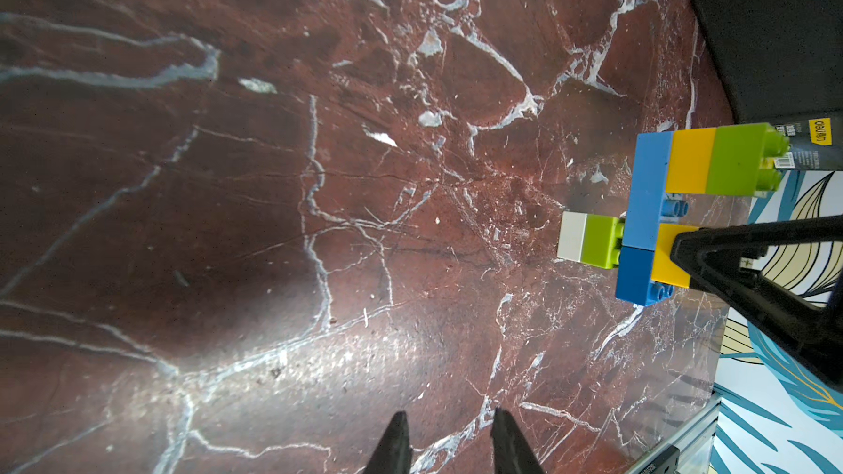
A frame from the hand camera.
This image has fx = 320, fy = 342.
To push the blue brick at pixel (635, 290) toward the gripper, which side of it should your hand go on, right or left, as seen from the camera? Right.
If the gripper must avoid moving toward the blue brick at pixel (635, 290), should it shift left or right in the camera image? Left.
